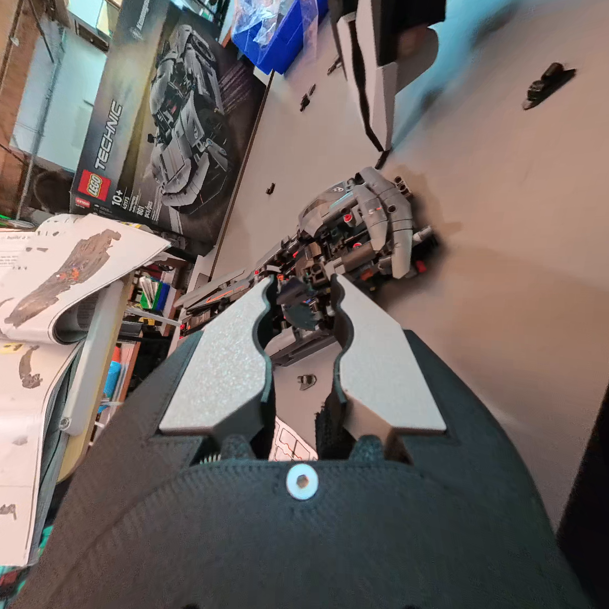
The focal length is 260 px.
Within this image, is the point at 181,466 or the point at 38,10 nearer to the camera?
the point at 181,466

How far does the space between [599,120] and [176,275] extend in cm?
179.6

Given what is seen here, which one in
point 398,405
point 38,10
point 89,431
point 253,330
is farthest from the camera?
point 38,10

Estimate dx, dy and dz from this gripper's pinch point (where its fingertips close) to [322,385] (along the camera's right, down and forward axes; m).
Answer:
(0.017, 0.092, 0.092)

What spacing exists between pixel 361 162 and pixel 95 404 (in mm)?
452

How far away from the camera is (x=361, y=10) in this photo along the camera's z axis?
17.8 cm

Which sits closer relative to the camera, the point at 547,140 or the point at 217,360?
the point at 217,360

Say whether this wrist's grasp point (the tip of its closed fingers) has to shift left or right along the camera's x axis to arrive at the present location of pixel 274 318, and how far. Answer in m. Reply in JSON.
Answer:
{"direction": "left", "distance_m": 0.029}

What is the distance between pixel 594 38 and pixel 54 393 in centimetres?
56.3

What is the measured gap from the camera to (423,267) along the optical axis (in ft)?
0.613

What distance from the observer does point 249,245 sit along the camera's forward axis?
45.0 centimetres

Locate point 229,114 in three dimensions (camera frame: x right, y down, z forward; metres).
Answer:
(-0.161, -0.408, 0.549)

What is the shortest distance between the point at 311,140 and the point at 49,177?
145.3 centimetres

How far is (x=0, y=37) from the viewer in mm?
4156

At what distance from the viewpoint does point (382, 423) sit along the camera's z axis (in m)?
0.063

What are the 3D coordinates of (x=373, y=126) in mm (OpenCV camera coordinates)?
(61, -157, 226)

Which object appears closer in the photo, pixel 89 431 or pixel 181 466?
pixel 181 466

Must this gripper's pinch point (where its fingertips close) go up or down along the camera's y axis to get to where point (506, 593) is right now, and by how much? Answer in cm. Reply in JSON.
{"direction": "down", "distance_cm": 5.8}

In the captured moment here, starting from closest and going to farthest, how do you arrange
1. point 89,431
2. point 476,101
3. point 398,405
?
1. point 398,405
2. point 476,101
3. point 89,431

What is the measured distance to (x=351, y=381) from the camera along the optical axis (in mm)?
74

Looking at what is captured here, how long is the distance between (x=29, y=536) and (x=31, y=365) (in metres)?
0.190

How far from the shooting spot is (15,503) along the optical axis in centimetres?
28.9

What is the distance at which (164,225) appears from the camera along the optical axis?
0.534 meters

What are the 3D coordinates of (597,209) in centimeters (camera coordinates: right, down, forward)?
(14.7, -4.7, 12.8)

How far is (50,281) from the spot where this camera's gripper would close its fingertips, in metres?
0.446

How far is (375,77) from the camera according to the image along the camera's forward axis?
195 millimetres

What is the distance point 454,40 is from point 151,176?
0.513 metres
